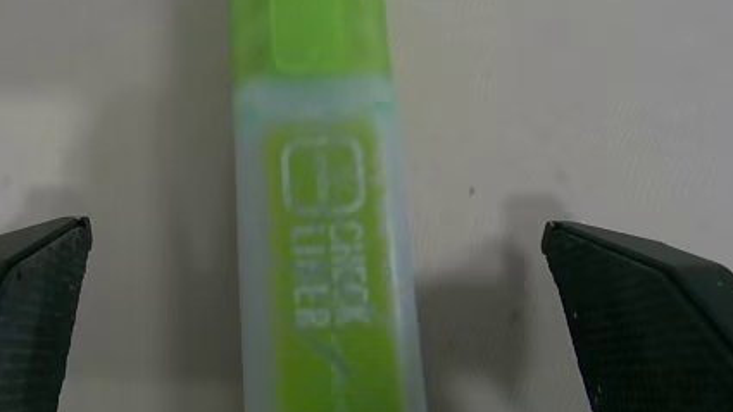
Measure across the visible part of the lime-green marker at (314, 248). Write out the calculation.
Real size ≈ 2.2 cm
Edges: (240, 252), (407, 244)
Size in the image = √((407 - 240)² + (252 - 244)²) = 167 px
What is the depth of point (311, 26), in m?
0.10
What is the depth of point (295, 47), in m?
0.10
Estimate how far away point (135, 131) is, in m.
0.12
